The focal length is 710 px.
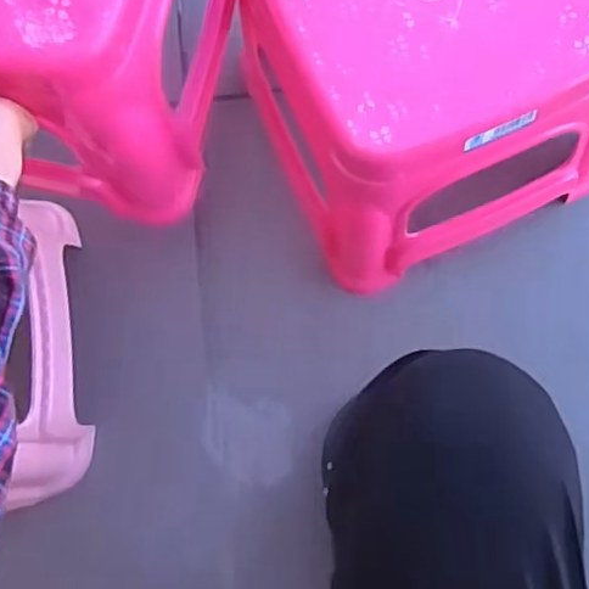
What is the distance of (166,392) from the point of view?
29.24 inches

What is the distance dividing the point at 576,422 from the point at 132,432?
0.447m

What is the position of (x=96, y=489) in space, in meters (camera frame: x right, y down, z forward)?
(-0.187, 0.184, 0.732)

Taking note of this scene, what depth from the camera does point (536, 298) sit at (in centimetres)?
72.6

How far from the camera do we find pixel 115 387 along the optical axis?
2.448ft

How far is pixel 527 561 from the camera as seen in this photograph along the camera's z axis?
26.4 cm

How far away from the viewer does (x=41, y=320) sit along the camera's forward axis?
664 millimetres

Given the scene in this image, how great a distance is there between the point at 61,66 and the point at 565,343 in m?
0.548

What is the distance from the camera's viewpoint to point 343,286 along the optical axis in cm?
71.8

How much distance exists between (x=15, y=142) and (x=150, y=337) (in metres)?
0.362

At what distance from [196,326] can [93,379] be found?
0.370 ft

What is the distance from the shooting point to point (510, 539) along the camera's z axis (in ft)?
0.877

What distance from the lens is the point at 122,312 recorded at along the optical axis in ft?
2.472

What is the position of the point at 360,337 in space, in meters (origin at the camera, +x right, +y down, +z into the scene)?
(0.069, 0.042, 0.724)

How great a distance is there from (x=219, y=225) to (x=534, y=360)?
35.4 centimetres

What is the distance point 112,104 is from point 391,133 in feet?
0.616

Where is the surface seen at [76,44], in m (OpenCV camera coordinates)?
(-0.124, -0.145, 0.412)

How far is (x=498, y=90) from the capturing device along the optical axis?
480mm
